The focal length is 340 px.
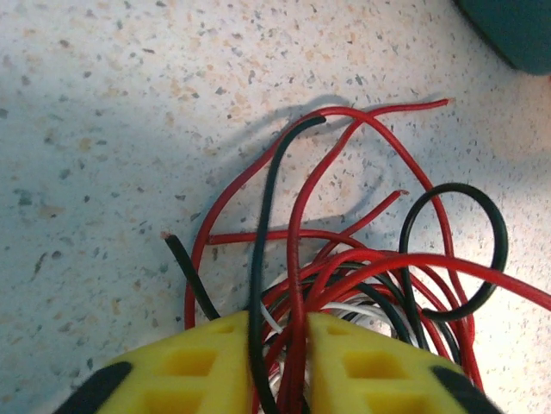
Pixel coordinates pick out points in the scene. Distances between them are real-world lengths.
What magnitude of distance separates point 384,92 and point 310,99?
46mm

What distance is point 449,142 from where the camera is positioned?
0.187m

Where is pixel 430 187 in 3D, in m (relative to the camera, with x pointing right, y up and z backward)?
(0.073, 0.009, -0.159)

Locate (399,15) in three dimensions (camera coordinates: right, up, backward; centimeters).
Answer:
(6.0, 9.2, -16.0)

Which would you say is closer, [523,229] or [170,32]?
[170,32]

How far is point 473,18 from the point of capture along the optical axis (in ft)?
0.611

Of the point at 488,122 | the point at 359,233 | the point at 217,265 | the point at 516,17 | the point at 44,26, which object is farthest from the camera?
the point at 488,122

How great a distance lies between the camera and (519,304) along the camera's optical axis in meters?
0.243

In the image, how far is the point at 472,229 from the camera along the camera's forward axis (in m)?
0.203

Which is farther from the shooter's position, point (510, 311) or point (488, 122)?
point (510, 311)

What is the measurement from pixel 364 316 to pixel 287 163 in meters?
0.070

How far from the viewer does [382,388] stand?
5.7 centimetres

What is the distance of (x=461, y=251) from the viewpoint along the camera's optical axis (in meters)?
0.197

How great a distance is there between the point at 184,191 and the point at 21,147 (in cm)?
4.2

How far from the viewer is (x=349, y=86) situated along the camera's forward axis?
0.468ft

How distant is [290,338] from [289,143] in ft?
0.216

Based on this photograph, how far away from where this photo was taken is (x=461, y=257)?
19.7 cm
